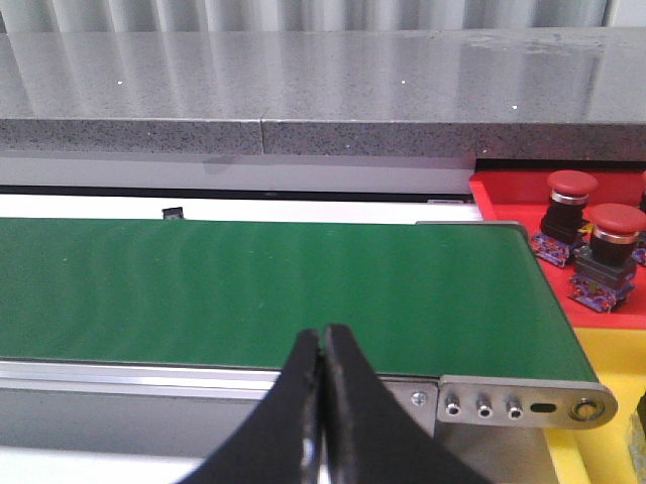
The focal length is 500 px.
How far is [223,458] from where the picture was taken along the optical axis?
0.066m

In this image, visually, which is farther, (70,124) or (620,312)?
(70,124)

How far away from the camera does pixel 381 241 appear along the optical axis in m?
0.351

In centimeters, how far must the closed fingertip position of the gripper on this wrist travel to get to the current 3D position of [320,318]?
16.7

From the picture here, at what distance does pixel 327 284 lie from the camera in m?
0.310

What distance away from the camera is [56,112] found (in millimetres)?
567

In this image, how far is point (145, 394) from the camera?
0.857 feet

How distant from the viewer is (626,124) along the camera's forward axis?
469mm

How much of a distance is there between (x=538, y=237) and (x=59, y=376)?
0.379m

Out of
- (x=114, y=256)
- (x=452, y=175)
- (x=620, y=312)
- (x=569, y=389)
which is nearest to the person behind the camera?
(x=569, y=389)

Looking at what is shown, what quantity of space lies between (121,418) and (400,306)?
0.167 meters

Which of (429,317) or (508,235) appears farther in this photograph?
(508,235)

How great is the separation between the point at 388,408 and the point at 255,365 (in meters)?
0.184

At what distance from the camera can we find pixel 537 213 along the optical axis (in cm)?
51.2

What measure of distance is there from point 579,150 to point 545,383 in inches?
12.90

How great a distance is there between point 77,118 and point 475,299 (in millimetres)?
465

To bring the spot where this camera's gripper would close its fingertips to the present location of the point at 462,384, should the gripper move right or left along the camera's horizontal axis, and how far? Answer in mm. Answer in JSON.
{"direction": "right", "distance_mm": 65}

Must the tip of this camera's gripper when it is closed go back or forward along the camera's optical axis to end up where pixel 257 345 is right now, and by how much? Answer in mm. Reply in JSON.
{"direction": "forward", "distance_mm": 149}

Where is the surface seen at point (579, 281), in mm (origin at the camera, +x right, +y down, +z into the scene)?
(199, 39, 383)

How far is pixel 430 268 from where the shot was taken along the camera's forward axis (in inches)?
12.63

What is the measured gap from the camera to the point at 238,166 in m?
0.562

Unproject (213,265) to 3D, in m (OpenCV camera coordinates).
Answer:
(-0.071, 0.024, 0.332)

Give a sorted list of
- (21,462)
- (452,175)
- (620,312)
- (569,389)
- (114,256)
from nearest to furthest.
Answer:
(569,389)
(21,462)
(114,256)
(620,312)
(452,175)

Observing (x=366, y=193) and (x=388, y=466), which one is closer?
(x=388, y=466)

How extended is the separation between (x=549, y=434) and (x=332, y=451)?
0.208 metres

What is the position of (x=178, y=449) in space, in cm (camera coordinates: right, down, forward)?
(-8.0, 12.4, 28.4)

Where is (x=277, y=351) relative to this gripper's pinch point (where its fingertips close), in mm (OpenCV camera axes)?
(-25, 32, 145)
